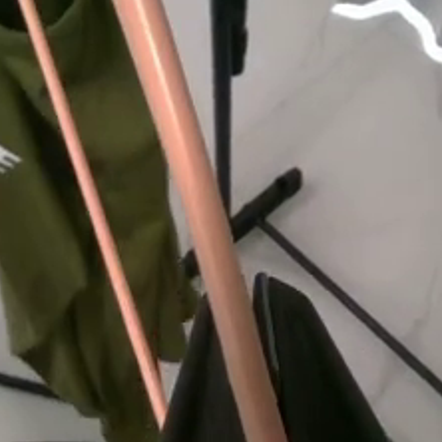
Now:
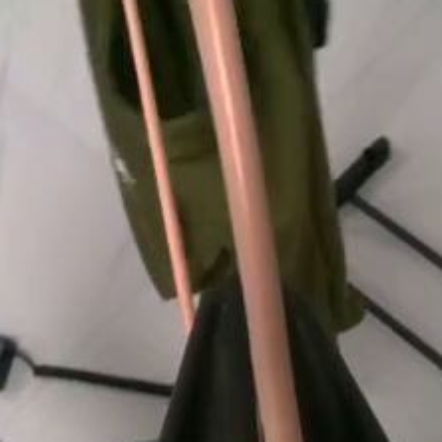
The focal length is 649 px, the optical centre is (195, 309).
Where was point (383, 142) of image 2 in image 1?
[295, 173]
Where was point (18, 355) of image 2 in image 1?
out of view
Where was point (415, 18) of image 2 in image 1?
[337, 59]
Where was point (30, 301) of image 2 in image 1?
out of view
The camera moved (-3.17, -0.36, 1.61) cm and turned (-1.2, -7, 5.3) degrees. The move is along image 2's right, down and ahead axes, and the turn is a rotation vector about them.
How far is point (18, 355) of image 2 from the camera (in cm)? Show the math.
In image 1: out of view, so can't triangulate
Depth by eye ≈ 123.4 cm
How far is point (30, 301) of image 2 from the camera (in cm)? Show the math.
In image 1: out of view, so can't triangulate
Depth by eye ≈ 126.9 cm
